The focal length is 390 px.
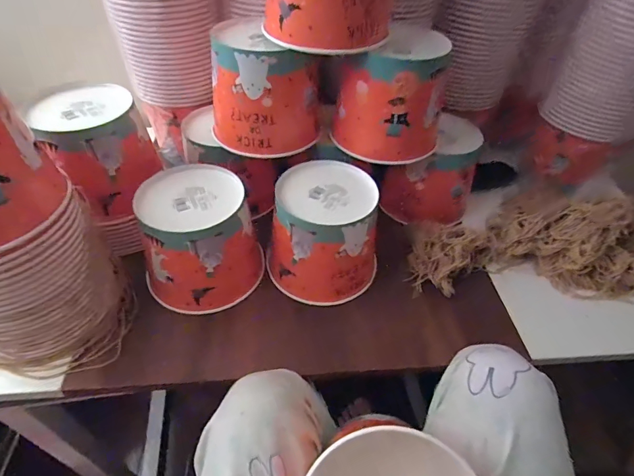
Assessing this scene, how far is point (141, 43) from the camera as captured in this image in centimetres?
58.1

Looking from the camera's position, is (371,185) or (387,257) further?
(387,257)

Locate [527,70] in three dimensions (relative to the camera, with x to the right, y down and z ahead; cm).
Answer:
(39.0, -31.1, 71.6)

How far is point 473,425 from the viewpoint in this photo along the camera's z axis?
1.228ft

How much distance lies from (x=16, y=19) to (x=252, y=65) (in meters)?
0.72

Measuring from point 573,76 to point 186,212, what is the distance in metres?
0.66

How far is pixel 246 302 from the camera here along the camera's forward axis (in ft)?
1.77

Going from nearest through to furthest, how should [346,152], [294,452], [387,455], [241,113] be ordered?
[294,452] < [387,455] < [241,113] < [346,152]

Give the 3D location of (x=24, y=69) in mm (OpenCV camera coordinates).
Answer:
(-660, -381, 875)

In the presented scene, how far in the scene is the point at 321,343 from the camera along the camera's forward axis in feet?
1.70

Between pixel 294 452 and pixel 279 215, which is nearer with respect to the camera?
pixel 294 452

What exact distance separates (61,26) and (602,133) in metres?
1.10

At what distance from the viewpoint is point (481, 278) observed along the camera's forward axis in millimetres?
574

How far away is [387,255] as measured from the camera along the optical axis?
0.61 metres

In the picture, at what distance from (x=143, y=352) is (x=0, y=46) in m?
0.81

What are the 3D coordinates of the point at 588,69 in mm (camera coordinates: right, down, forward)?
(442, -274, 629)

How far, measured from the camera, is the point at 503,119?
794 millimetres

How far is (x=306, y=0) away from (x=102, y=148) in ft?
0.99

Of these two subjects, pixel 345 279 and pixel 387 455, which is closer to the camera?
pixel 387 455

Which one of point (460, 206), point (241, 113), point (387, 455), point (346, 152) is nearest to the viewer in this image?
point (387, 455)

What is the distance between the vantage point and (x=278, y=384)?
1.355 feet

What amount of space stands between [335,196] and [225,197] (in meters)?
0.14

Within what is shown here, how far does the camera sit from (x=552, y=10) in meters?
0.64
